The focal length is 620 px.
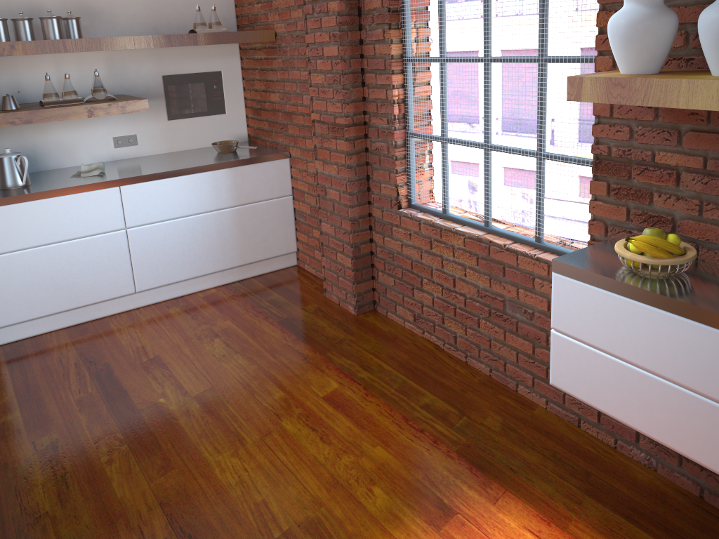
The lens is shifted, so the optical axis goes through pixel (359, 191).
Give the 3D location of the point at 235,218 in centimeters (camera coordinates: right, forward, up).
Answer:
(-86, 426, -19)

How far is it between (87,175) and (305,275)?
62.7 inches

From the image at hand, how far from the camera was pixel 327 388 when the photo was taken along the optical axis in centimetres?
297

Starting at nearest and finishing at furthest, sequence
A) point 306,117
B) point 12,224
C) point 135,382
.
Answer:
point 135,382
point 12,224
point 306,117

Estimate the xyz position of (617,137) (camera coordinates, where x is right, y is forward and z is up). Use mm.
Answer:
(912, 2184, 191)

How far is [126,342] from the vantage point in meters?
3.56

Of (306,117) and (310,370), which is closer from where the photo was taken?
(310,370)

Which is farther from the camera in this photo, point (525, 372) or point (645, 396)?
point (525, 372)

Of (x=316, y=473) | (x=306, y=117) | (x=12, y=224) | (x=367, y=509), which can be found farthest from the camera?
(x=306, y=117)

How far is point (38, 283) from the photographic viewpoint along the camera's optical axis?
3.64 m

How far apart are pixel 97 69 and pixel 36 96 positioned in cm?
43

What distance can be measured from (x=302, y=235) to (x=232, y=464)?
7.01 ft

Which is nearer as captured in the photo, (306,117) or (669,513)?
(669,513)

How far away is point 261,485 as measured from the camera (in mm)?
2347

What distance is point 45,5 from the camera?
4.04 m

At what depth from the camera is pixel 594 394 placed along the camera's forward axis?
2045 mm

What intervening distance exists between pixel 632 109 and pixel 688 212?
390 millimetres

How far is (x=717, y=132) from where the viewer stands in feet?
6.24

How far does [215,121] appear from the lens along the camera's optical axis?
4807mm

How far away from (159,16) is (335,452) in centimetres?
330

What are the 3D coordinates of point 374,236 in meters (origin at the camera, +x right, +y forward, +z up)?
(0.09, 3.66, -0.27)

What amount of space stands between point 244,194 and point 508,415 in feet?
7.69

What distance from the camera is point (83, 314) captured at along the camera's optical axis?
3.83 m
